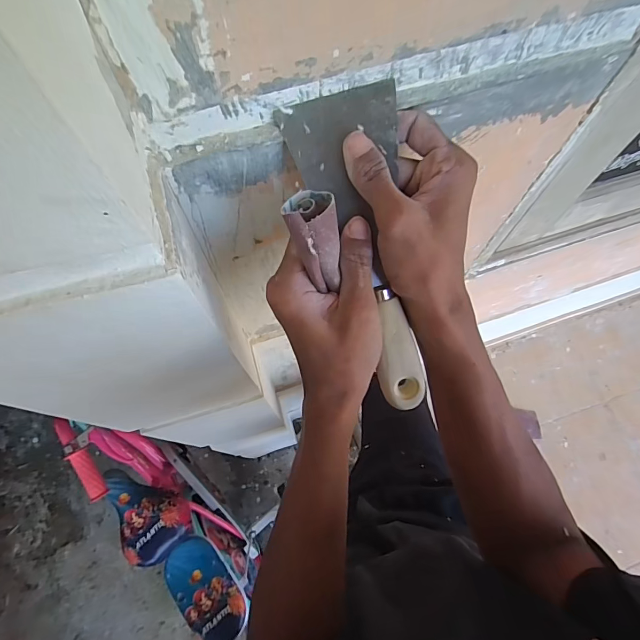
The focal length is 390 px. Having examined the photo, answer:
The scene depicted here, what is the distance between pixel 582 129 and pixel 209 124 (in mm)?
309

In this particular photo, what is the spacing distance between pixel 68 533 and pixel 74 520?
0.133 feet

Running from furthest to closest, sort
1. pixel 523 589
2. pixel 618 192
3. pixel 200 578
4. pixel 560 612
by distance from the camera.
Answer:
pixel 200 578
pixel 618 192
pixel 523 589
pixel 560 612

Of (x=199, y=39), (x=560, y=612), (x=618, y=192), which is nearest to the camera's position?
(x=199, y=39)

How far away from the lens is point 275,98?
21.6 cm

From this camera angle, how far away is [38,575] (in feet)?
4.055

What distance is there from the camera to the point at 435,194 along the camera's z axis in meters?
0.229

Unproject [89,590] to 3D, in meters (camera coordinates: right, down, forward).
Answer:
(-0.732, 0.859, 1.222)

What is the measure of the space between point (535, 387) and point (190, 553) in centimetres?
107.0

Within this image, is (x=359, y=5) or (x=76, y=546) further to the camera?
(x=76, y=546)

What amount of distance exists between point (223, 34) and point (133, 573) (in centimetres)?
152.9

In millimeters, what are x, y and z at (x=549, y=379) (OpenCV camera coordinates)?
(733, 188, 1228)

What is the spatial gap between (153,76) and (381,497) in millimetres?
551

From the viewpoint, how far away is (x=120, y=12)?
0.149m

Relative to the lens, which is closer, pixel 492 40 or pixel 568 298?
pixel 492 40

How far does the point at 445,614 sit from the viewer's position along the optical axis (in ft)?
0.995

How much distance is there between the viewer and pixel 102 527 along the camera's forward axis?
129.5 cm

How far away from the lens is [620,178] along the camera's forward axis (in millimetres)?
479

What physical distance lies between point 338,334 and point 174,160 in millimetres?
139

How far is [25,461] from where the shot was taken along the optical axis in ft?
4.450

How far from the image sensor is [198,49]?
17.0 centimetres

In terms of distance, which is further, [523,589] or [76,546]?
[76,546]

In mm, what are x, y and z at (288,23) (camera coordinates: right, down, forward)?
(-14, -133, 174)
